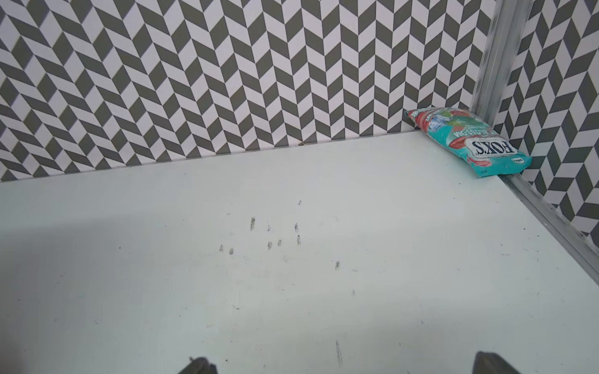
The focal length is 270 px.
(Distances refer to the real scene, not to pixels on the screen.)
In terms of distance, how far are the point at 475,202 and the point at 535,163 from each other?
0.133 meters

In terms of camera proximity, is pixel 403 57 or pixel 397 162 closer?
pixel 397 162

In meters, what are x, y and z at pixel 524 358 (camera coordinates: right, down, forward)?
(0.159, 0.113, 0.166)

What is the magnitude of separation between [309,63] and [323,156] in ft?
0.423

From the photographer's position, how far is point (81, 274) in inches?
11.45

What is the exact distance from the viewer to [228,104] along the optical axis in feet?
1.449

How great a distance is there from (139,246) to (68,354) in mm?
106

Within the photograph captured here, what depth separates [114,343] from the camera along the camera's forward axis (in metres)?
0.225

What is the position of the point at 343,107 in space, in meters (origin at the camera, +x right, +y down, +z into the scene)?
(0.075, -0.119, 0.444)

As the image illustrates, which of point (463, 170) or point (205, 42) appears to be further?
point (205, 42)

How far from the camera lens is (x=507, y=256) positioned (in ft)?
0.760

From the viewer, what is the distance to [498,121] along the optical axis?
0.411m

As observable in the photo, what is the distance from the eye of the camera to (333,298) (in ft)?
0.736

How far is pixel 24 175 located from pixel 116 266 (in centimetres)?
34.3

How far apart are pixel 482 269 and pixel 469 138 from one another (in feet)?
0.624

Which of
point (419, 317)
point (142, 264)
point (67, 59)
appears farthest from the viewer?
point (67, 59)

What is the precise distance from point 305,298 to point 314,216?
0.328 feet

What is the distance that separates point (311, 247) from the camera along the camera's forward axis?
0.898 ft

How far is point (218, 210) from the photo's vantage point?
0.342 metres

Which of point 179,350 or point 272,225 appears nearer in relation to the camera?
point 179,350

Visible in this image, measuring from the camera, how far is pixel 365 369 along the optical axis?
178 millimetres

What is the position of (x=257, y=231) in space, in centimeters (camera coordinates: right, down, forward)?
(-4.5, 4.7, 30.3)

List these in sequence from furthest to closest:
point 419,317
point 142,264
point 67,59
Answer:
point 67,59, point 142,264, point 419,317
